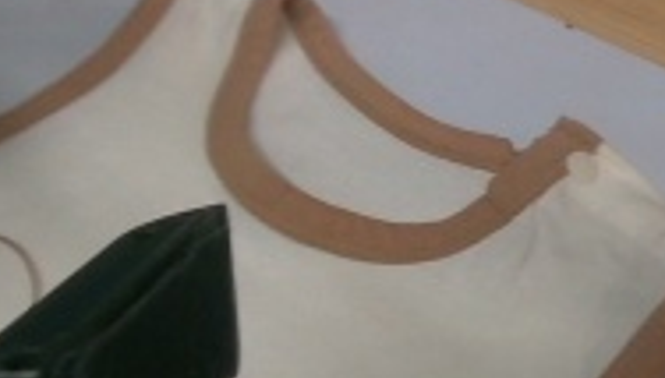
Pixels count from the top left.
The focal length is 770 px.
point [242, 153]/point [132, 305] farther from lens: point [242, 153]
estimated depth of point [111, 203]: 22.6 cm
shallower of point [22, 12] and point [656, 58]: point [656, 58]
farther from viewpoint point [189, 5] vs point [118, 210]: point [189, 5]
